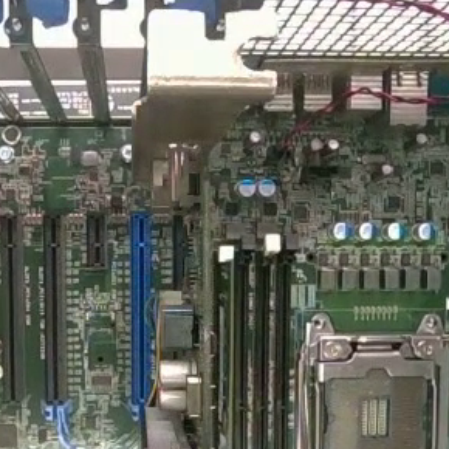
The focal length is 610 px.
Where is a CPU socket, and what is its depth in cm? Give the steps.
Pixel: (372, 404)
Edges: (296, 416), (448, 416)
Apparent span = 448 − 296 = 152 px
Real span ≈ 7.7 cm
Depth = focal length × real span ÷ apparent span = 610 × 7.7 ÷ 152 = 30.9 cm
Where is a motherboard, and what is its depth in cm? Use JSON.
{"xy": [349, 274], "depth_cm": 29.3}
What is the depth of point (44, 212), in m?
0.293
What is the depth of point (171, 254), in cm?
29.4
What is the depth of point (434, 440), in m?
0.300
